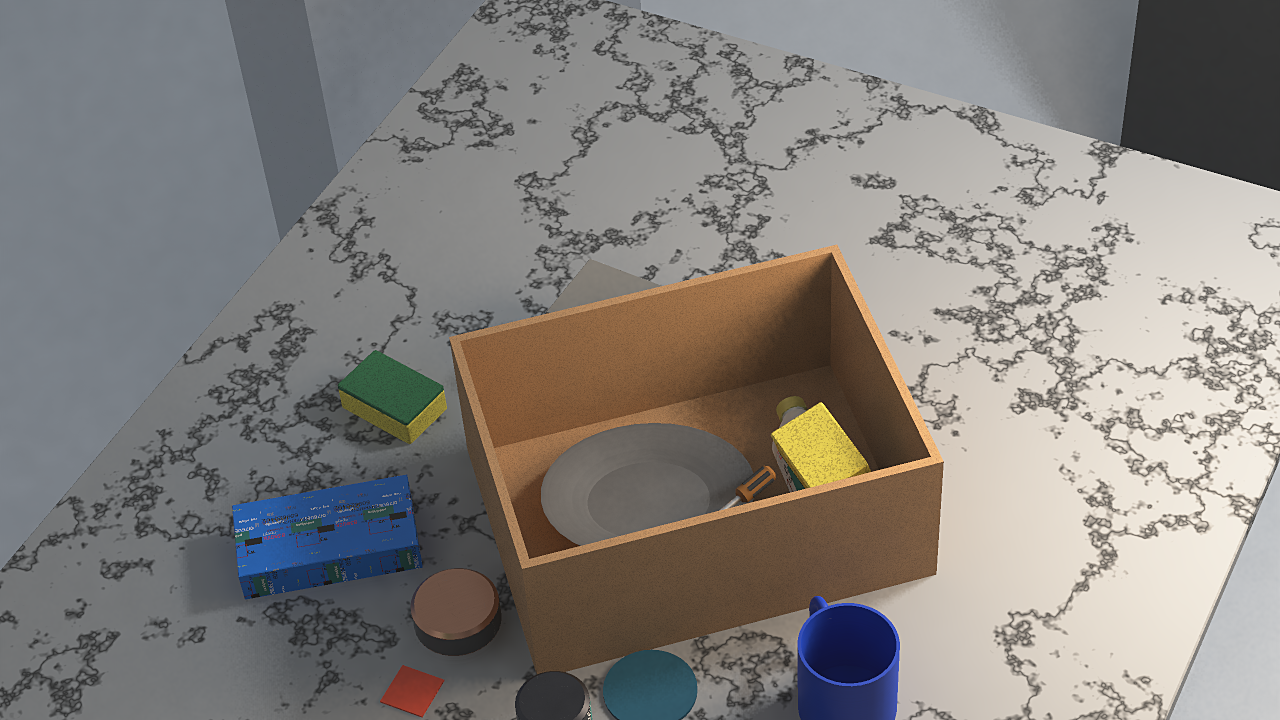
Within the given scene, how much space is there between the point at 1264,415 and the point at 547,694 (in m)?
0.83

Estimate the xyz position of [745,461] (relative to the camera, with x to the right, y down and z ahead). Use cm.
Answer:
(10.5, 10.1, 234.9)

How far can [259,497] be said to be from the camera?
7.887 feet

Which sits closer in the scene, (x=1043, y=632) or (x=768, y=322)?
(x=1043, y=632)

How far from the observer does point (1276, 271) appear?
2.54m

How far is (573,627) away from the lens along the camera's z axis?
2.19 m

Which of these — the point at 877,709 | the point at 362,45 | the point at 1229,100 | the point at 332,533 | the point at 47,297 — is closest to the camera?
the point at 877,709

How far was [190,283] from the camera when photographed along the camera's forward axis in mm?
3799

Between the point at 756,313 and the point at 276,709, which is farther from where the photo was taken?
the point at 756,313

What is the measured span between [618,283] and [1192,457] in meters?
0.61

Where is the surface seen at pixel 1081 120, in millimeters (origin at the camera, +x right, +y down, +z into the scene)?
(739, -401, 3951)

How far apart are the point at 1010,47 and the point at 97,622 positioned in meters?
2.28

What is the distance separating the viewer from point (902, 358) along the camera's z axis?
2.49 metres

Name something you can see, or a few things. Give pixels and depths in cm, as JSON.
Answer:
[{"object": "tile", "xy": [412, 691], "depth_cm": 222.9}, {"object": "sponge", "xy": [818, 449], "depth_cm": 226.5}]

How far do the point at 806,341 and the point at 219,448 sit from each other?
0.62m

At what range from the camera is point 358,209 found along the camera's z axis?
268.7cm

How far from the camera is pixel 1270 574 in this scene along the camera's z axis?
3.29 m

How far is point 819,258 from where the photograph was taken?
2361 mm
